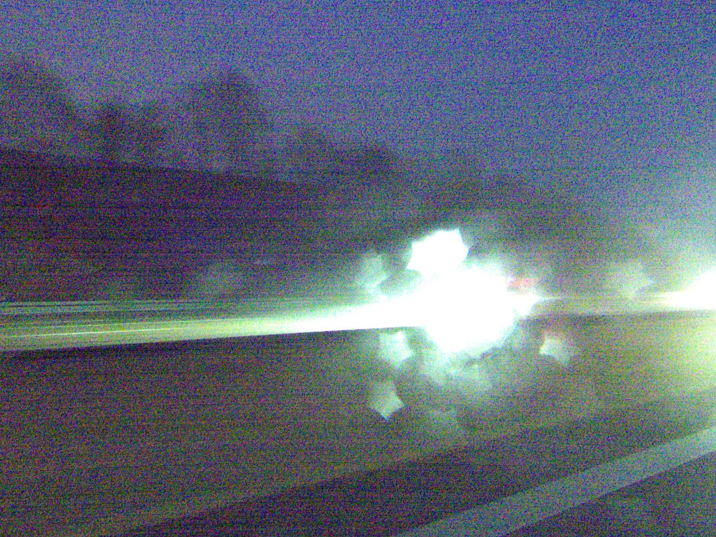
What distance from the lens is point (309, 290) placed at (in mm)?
32892

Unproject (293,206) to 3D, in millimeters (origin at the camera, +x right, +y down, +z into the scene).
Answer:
(-6163, -5679, 43259)

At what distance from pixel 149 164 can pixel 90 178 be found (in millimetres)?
5260

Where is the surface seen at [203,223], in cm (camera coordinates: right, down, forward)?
(-1217, -337, 3534)

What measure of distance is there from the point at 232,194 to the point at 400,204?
19248 mm

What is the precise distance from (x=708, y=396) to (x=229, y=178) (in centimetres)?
4049

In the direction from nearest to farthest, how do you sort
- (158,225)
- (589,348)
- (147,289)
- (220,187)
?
(589,348), (147,289), (158,225), (220,187)

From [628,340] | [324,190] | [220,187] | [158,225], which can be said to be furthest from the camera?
[324,190]

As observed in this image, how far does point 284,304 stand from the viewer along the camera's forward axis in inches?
1173

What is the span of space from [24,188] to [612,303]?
121 feet

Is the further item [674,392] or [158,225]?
[158,225]

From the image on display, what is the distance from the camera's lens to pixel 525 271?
43133 mm

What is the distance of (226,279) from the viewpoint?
30.8m

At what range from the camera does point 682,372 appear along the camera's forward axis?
20.8 ft

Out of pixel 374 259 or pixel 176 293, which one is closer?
pixel 176 293

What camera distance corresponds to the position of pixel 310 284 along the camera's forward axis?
3380 cm

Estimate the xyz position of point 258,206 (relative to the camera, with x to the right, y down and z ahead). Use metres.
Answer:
(-9.05, -5.41, 40.70)

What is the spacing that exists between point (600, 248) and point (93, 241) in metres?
47.0

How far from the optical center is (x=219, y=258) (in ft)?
107

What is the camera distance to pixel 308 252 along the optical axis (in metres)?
37.6

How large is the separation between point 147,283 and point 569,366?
1068 inches

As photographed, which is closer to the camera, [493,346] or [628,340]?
[493,346]

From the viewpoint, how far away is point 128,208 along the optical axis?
111ft
